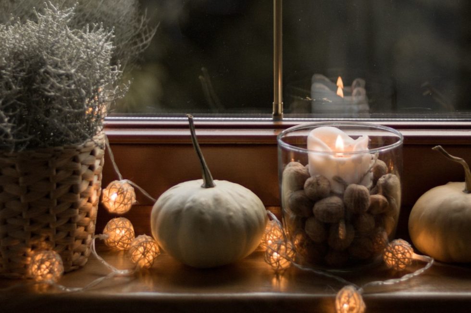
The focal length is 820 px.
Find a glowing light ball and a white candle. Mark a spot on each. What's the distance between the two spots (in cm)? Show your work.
Glowing light ball: at (45, 266), depth ≈ 95.2 cm
White candle: at (338, 157), depth ≈ 95.1 cm
Offset in the image plane ≈ 36.3 cm
Depth offset = 95.2 − 95.1 = 0.1 cm
Straight-line distance = √(offset in the image plane² + depth offset²) = √(36.3² + 0.1²) = 36.3 cm
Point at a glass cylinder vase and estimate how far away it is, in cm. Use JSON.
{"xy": [339, 191], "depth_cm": 95.6}
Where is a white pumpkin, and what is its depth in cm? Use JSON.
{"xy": [208, 219], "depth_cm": 96.9}
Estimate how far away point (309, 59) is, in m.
1.139
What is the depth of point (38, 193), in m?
0.943
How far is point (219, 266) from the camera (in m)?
1.010
